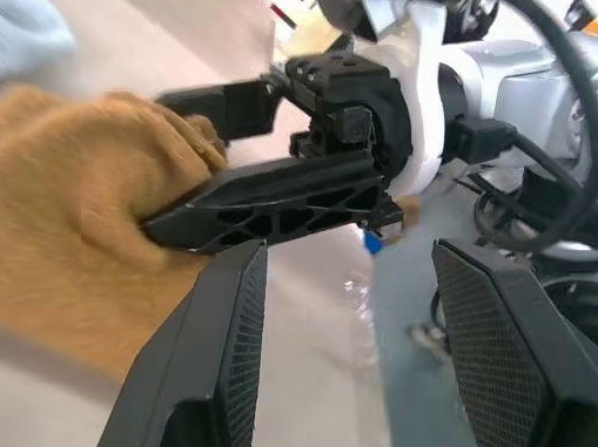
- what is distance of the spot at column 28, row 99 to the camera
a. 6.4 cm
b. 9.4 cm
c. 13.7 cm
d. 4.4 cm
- c
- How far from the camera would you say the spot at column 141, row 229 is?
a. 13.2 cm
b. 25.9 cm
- a
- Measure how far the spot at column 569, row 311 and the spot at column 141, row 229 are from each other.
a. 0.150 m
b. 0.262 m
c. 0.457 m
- b
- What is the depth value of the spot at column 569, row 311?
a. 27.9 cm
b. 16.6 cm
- a
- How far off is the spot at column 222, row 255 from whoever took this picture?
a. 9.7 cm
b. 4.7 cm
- a
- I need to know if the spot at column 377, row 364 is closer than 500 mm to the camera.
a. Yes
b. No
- a
